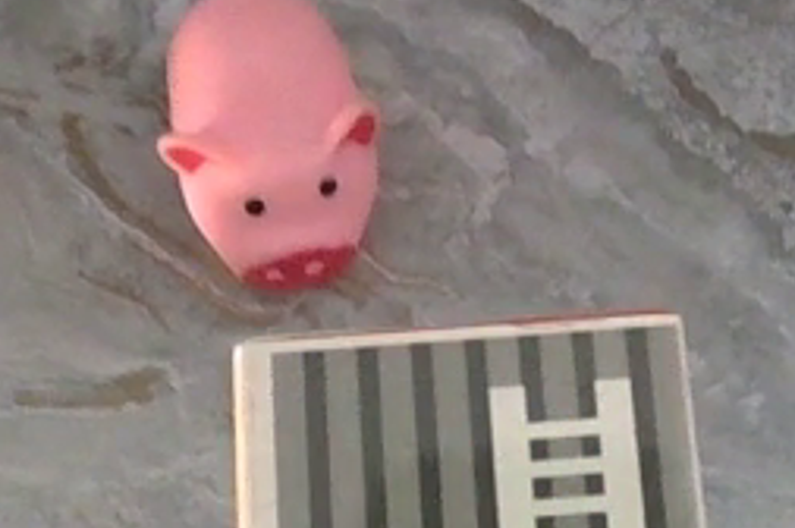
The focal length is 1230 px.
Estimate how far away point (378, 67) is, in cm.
21.5
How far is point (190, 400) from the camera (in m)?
0.192
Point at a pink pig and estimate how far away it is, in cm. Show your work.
Position in the image: (268, 146)
Opposite edges: (201, 0), (338, 272)
Size in pixels = √((338 − 201)² + (272 − 0)²) = 305 px
Physical size ≈ 4.7 cm
Distance from the camera = focal length × physical size ÷ size in pixels = 1230 × 4.7 ÷ 305 = 19.0 cm
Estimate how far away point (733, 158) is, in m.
0.211
